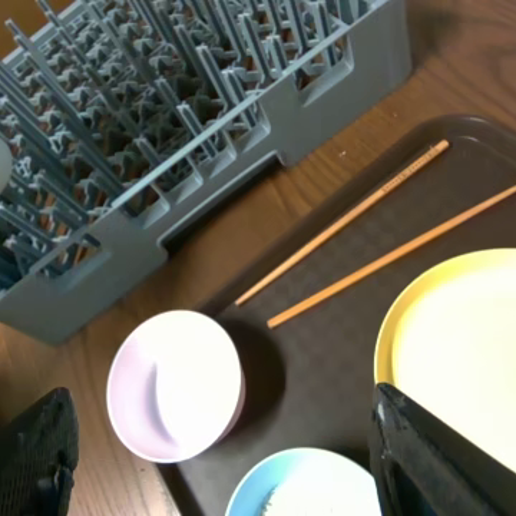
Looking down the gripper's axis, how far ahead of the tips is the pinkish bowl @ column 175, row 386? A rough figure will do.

26 cm.

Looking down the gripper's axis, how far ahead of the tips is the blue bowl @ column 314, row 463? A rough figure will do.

17 cm.

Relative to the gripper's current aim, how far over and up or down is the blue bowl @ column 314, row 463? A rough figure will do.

7 cm to the right, then 20 cm down.

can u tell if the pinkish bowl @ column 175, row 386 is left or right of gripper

Left.

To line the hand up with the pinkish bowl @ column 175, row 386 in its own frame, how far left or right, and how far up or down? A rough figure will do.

4 cm to the left, then 21 cm down.

